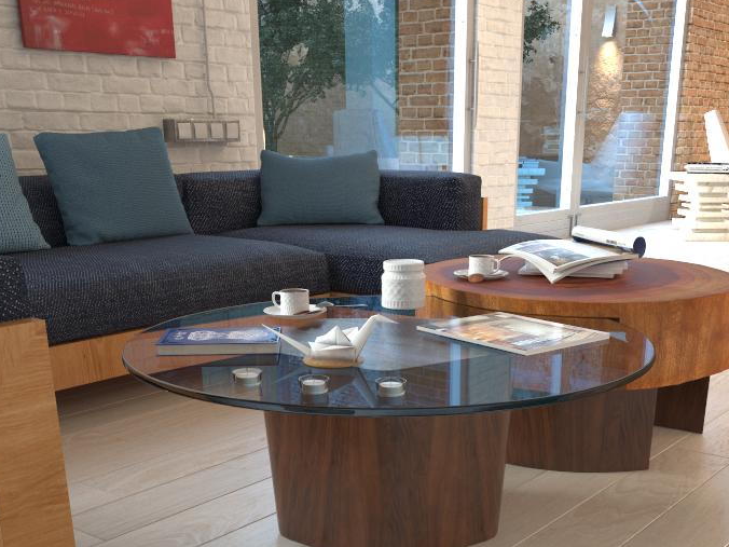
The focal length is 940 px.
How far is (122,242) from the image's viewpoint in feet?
11.8

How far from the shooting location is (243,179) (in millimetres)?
4364

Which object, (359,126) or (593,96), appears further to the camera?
(593,96)

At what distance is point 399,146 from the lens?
20.0ft

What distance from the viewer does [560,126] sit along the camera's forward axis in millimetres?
7641

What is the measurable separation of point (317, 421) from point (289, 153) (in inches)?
144

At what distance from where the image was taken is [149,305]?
2.97 meters

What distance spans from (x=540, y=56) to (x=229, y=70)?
3.17 metres

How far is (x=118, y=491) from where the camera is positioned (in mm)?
2234

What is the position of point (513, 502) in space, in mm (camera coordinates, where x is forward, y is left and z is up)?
(2128, -348, -523)

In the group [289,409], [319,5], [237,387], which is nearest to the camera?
[289,409]

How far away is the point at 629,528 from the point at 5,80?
307cm

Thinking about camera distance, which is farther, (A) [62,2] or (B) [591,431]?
(A) [62,2]

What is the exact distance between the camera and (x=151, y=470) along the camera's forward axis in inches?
93.6

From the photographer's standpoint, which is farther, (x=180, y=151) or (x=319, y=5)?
(x=319, y=5)

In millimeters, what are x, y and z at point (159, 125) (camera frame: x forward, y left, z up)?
(4543, 923, 640)

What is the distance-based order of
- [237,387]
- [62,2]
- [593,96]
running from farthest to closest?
[593,96] > [62,2] > [237,387]

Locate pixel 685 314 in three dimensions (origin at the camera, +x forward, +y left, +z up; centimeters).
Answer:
(221, -75, -9)

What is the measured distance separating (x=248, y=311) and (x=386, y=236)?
159 cm

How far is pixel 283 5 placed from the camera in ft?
17.2

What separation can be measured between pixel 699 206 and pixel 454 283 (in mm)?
5699

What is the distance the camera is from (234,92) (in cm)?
489

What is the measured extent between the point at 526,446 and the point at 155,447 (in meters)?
1.01
